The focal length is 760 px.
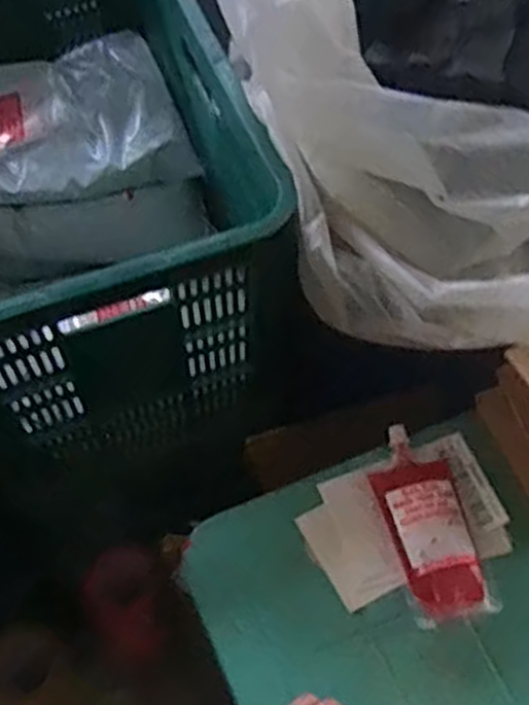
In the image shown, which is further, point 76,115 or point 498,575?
point 76,115

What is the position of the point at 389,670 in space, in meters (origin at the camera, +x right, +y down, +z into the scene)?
(0.112, 0.284, 0.635)

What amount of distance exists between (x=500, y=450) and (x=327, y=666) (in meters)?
0.265

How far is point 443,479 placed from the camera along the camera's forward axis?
70.6cm

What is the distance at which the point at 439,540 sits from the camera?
26.22 inches

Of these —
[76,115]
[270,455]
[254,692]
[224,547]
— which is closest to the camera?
[254,692]

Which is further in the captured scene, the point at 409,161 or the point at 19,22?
the point at 19,22

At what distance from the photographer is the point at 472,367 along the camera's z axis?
826 millimetres

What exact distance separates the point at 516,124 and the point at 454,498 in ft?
1.035

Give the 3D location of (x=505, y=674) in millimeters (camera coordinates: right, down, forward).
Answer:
(210, 281, 621)

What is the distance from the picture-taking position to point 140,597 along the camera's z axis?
1007 millimetres

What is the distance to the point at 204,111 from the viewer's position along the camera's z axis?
2.778 feet

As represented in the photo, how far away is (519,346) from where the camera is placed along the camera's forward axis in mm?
640

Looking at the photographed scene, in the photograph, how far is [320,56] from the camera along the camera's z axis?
0.657 m

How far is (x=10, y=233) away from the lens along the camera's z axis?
2.974 feet

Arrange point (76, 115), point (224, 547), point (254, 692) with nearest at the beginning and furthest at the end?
1. point (254, 692)
2. point (224, 547)
3. point (76, 115)

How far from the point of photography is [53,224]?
0.922 m

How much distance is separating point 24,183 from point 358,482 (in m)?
0.513

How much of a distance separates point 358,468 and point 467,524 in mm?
114

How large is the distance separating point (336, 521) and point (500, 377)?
0.698 feet

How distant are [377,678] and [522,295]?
0.342 m

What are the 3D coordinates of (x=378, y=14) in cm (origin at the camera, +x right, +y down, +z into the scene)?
(11.9, -34.3, 88.3)
